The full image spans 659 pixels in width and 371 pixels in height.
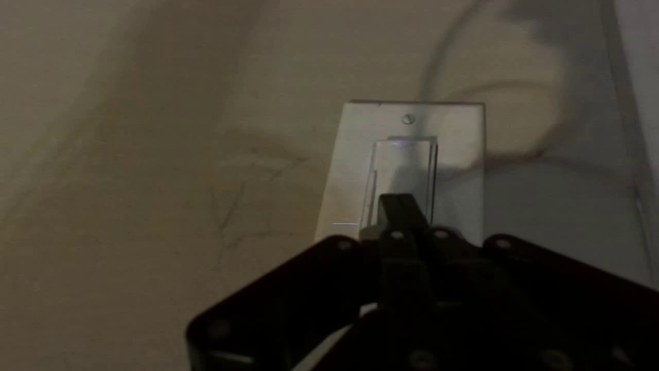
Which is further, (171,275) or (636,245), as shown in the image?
(171,275)

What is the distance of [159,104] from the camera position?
10.95 inches

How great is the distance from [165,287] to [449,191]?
0.16m

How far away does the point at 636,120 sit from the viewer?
0.626 feet

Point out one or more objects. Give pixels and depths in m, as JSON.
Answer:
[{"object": "small slotted metal screw", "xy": [408, 119], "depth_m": 0.223}]

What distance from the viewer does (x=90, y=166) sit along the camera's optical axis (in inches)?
10.35

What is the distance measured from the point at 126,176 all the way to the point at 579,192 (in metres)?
0.27

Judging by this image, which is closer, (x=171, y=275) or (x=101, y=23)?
(x=171, y=275)

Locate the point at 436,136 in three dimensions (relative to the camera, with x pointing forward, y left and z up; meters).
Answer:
(0.213, -0.059, 0.029)

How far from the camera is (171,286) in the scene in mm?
208

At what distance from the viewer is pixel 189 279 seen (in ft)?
0.68

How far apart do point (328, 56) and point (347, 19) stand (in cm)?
3.7

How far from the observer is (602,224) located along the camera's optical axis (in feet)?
0.58

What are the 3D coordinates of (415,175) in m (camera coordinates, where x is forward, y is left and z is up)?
(0.203, -0.045, 0.006)

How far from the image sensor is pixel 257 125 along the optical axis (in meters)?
0.25

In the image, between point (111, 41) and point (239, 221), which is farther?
point (111, 41)

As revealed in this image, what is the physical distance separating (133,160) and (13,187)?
9.3 centimetres

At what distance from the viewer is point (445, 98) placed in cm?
22.7
